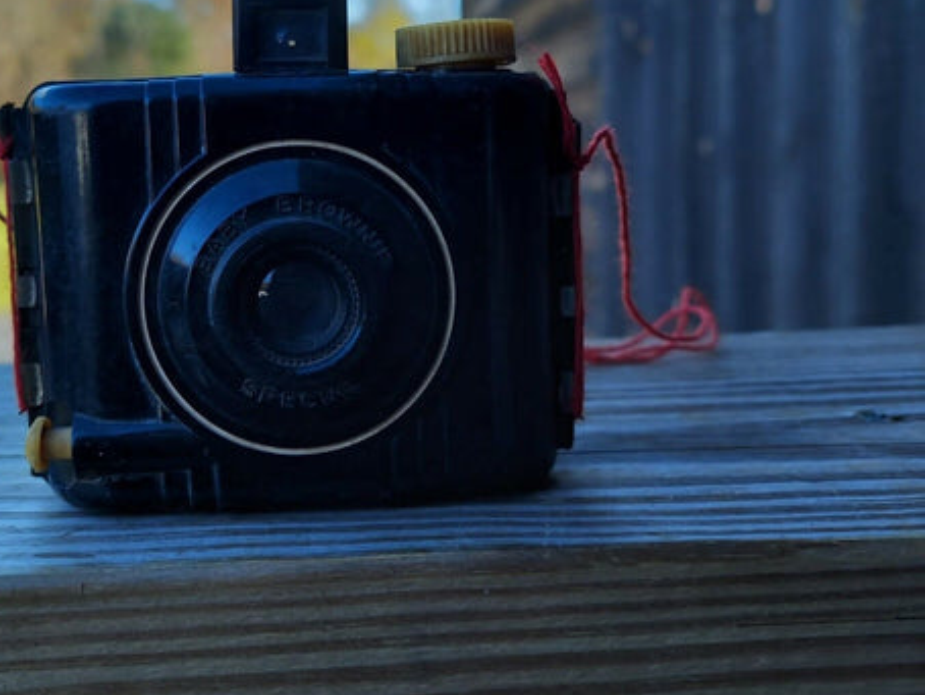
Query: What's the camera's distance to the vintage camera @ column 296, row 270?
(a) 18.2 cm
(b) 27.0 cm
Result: b
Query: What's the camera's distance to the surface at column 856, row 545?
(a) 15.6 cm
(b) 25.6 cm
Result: b
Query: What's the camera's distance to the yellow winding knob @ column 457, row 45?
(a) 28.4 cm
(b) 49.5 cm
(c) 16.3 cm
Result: a
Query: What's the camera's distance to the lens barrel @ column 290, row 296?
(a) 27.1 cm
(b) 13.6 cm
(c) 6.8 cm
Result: a
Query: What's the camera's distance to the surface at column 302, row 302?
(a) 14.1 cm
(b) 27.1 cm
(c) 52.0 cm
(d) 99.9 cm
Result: b
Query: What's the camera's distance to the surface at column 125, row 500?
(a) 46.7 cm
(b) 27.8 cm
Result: b
